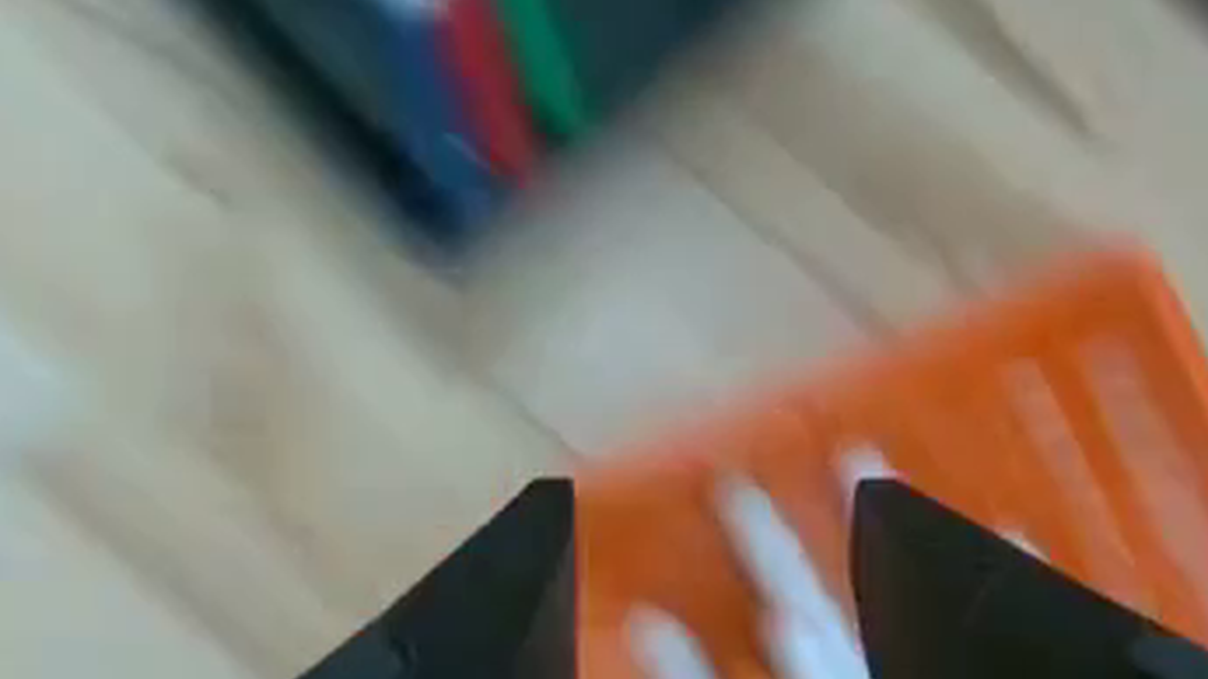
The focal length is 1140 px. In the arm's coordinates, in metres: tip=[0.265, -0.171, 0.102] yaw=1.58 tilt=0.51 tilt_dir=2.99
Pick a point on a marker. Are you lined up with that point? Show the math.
Marker: pixel (660, 631)
Spot straight below the gripper: (608, 499)
Error right in the picture ~ 0.010 m
Error up in the picture ~ -0.024 m
Picture right, in the arm's axes = (cos(yaw), sin(yaw)) = (cos(1.58), sin(1.58)) = (-0.009, 1.000)
Picture up, in the arm's axes = (-sin(yaw), cos(yaw)) = (-1.000, -0.009)
Move = error right * picture right + error up * picture up = 0.010 * (-0.009, 1.000) + (-0.024) * (-1.000, -0.009) = (0.024, 0.010) m
Target = tip + move = (0.265, -0.171) + (0.024, 0.010) = (0.289, -0.161) m
Length of the move = sqrt(0.024**2 + 0.010**2) = 0.026 m
Lined up (within 0.02 m)? 0.026 >= 0.02, so no
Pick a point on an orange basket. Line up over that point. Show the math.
Orange basket: pixel (1041, 407)
Spot straight below the gripper: (608, 499)
Error right in the picture ~ 0.083 m
Error up in the picture ~ 0.018 m
Picture right, in the arm's axes = (cos(yaw), sin(yaw)) = (cos(1.58), sin(1.58)) = (-0.009, 1.000)
Picture up, in the arm's axes = (-sin(yaw), cos(yaw)) = (-1.000, -0.009)
Move = error right * picture right + error up * picture up = 0.083 * (-0.009, 1.000) + 0.018 * (-1.000, -0.009) = (-0.019, 0.083) m
Target = tip + move = (0.265, -0.171) + (-0.019, 0.083) = (0.246, -0.088) m
Length of the move = sqrt((-0.019)**2 + 0.083**2) = 0.085 m
Already lined up (within 0.02 m)? 0.085 >= 0.02, so no
